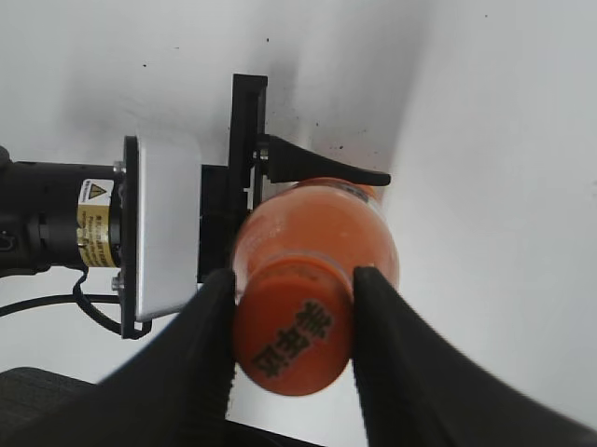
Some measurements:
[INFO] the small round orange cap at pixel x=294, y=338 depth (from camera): 103 mm
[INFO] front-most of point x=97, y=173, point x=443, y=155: point x=97, y=173
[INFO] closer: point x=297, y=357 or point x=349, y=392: point x=297, y=357
